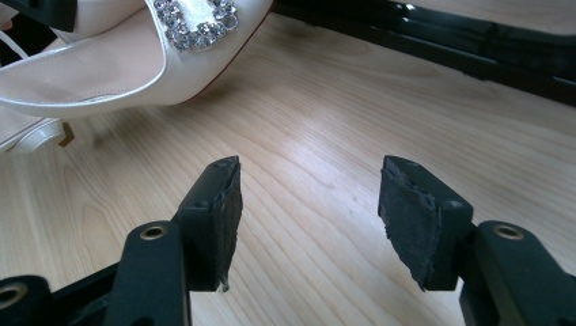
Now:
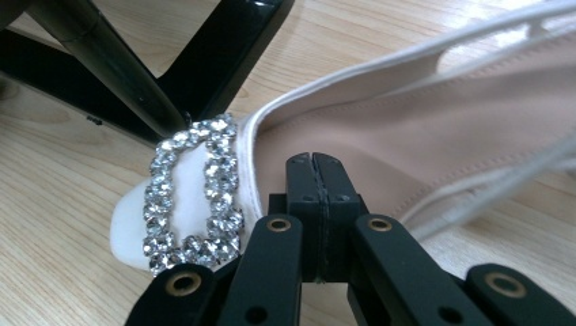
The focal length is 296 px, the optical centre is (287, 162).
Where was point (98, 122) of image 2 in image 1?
[480, 78]
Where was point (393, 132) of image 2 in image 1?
out of view
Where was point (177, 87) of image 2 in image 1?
out of view
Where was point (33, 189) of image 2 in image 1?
[416, 135]
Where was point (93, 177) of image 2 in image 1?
[492, 130]
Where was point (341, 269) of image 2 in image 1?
on the gripper
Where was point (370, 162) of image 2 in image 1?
out of view
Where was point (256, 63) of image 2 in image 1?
out of view
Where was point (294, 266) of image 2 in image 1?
on the gripper
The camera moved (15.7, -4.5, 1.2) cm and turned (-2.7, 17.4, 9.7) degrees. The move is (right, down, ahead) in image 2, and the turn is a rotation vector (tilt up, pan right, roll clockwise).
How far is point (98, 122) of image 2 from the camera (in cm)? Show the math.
In image 1: (480, 78)
Lens distortion: small
Corrected for the turn = (480, 78) rotated by (2.7, -17.4, -9.7) degrees = (357, 53)
Shift in x = 357 − 98 = 259 px
Pixels from centre = 357 − 287 = 70 px
Depth = (focal length × move right − pixels from centre × move ahead) ÷ shift = (296 × 15.7 − 70 × 1.2) ÷ 259 = (4647.2 − 84) ÷ 259 = 4563.2 ÷ 259 = 17.6 cm
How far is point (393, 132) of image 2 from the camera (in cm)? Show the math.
In image 1: out of view, so can't triangulate
Depth by eye ≈ 13.5 cm
